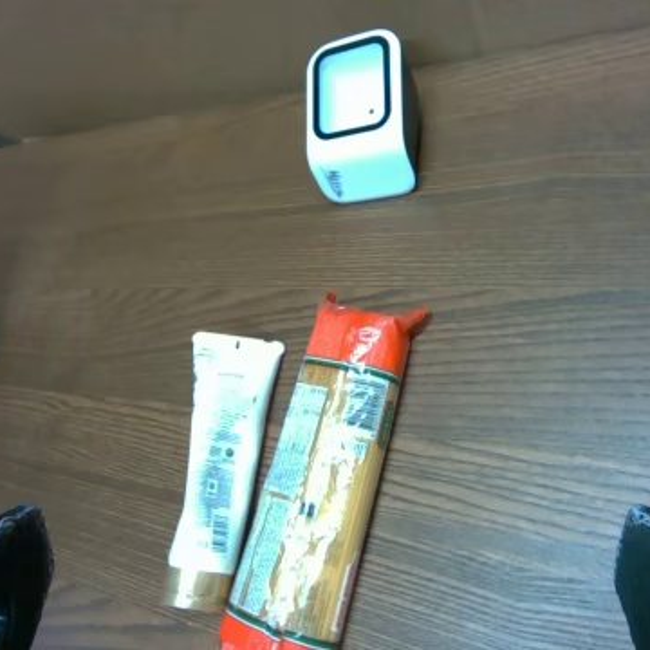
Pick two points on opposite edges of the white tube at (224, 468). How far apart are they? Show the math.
Actual size ≈ 20.2 cm
Opposite edges: (208, 609), (239, 336)
Size in pixels = √((239 - 208)² + (609 - 336)²) = 275 px
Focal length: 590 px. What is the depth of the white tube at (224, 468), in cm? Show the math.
Depth = focal length · actual size / size in pixels = 590 · 20.2 / 275 = 43.3 cm
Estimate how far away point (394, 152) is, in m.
0.48
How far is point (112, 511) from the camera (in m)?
0.51
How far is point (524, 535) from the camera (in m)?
0.36
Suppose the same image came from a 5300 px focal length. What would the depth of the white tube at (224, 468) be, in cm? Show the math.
Depth = focal length · actual size / size in pixels = 5300 · 20.2 / 275 = 389.3 cm
